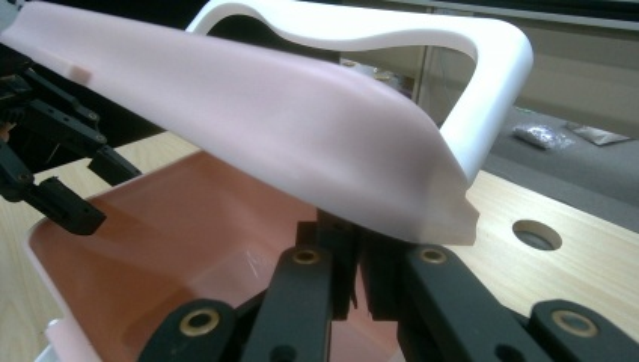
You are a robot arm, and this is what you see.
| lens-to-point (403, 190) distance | 7.1 cm. |
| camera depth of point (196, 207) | 28.6 cm. |
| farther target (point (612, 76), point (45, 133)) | Point (612, 76). |
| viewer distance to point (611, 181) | 152.3 cm. |
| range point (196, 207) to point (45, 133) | 11.7 cm. |
